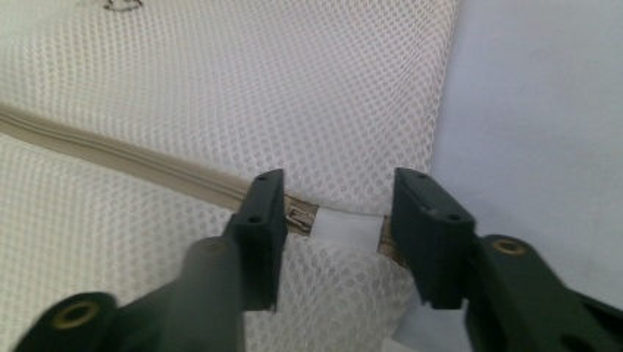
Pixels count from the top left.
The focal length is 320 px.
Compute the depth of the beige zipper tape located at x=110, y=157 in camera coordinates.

14.5 cm

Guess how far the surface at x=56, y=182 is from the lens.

13.7 cm

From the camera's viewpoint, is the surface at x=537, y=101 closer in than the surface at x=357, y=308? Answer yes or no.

No

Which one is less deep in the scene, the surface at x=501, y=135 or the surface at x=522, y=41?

The surface at x=501, y=135

